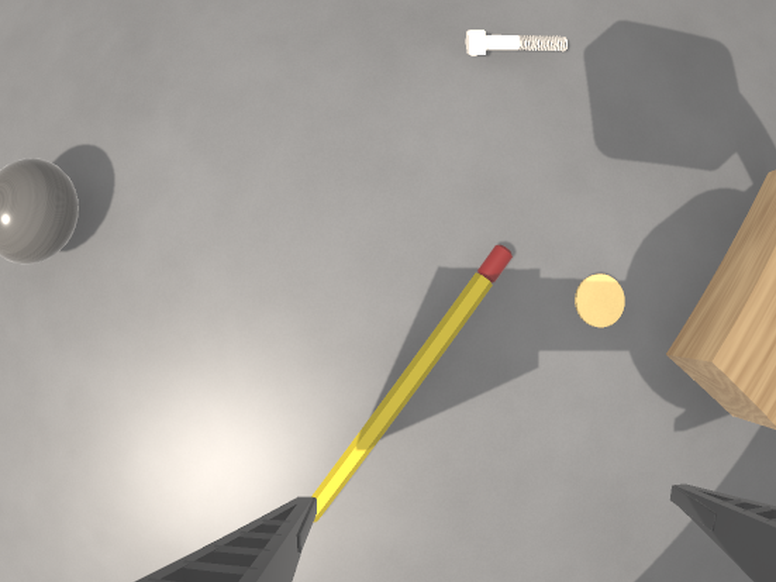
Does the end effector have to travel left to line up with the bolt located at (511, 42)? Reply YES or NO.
NO

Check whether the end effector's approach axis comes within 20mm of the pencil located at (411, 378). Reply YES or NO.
NO

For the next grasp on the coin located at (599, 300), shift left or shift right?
Right

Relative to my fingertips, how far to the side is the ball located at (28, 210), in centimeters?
15.2cm left

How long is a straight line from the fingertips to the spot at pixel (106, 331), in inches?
Around 6.0in

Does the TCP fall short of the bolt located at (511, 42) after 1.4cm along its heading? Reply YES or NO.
YES

